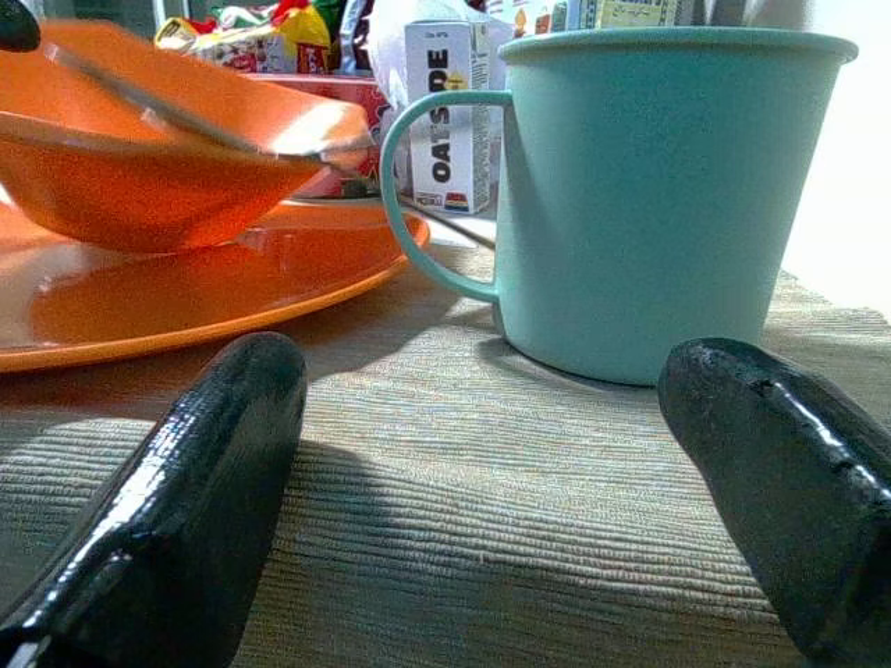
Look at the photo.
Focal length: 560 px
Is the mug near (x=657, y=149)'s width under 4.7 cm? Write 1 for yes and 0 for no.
0
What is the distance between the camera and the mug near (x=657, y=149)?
0.124 m
